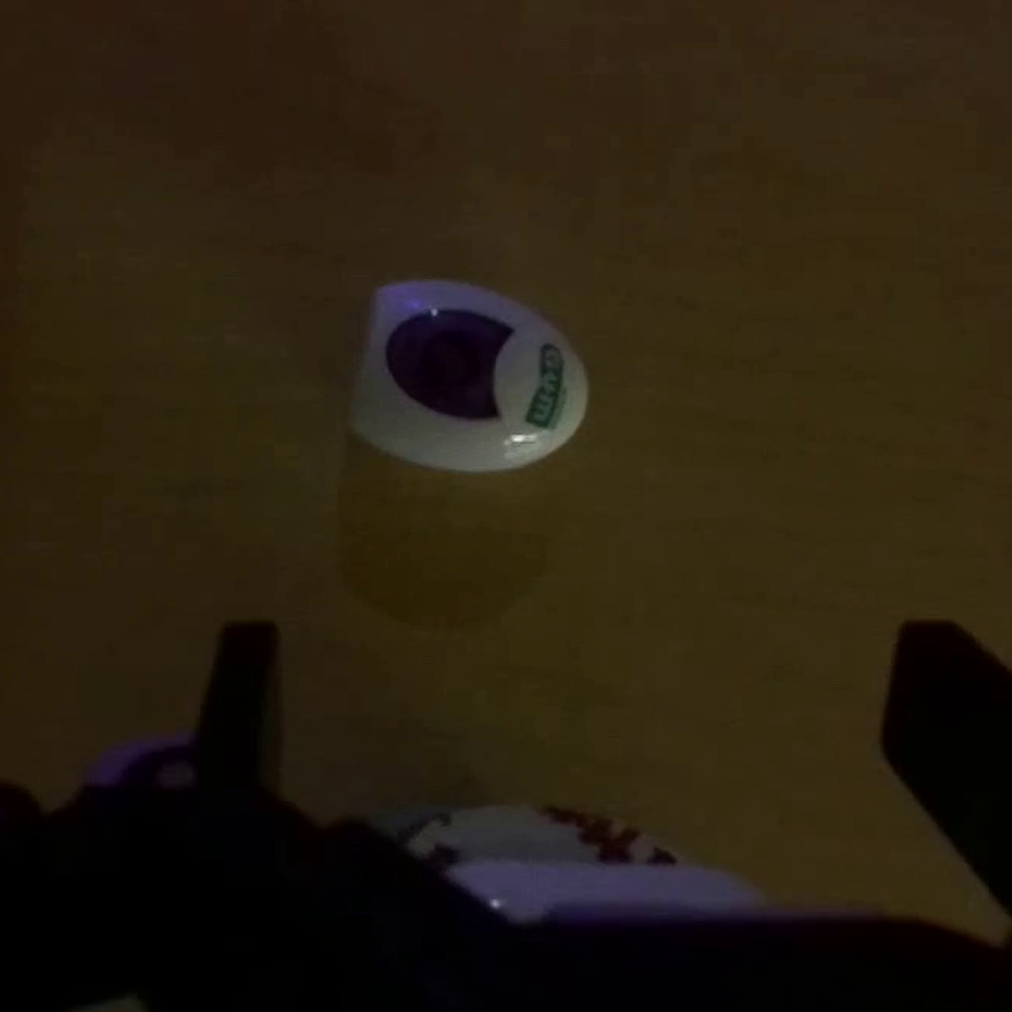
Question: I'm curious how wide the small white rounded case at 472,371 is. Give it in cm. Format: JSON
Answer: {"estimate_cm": 5.1}

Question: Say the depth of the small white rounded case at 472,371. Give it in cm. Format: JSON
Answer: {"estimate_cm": 23.8}

